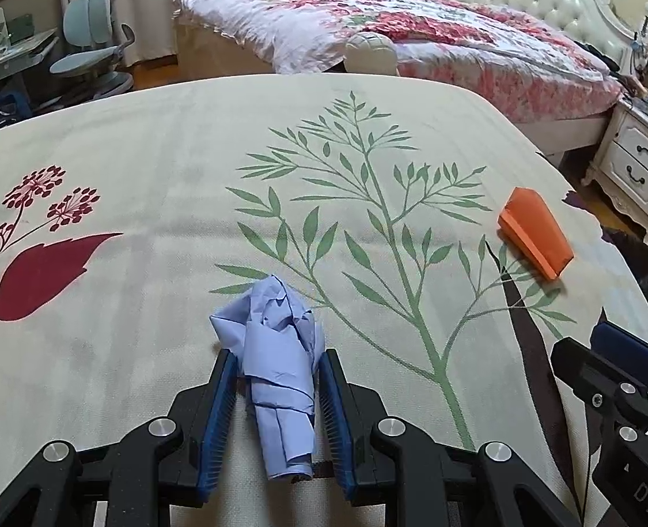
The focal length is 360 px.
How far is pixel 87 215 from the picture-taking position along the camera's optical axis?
0.180 m

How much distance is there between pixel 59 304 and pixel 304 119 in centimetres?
22.1

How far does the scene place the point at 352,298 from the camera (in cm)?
15.5

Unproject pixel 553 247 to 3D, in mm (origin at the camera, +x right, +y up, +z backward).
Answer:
(133, 10, -173)

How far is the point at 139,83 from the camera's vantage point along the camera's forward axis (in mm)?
2027

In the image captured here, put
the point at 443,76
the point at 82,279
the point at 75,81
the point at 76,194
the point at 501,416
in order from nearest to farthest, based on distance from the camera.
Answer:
the point at 501,416, the point at 82,279, the point at 76,194, the point at 443,76, the point at 75,81

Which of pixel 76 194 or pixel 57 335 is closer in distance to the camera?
pixel 57 335

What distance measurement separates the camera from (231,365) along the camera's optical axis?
10.7 cm

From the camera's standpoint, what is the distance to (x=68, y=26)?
1481mm

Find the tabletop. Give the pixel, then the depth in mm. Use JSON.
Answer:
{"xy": [162, 177], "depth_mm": 207}

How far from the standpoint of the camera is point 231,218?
18.3 cm

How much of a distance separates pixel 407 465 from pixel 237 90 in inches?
13.32

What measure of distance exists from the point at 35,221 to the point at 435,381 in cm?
24.8

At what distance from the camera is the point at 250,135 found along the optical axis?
0.813ft

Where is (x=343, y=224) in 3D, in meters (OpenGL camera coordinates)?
(0.010, 0.020, -0.186)

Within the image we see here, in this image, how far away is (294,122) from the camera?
265 mm

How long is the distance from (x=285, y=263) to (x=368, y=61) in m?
0.498

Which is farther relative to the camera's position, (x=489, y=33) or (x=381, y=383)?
(x=489, y=33)

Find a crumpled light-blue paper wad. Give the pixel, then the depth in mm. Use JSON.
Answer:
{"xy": [279, 356], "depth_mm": 107}
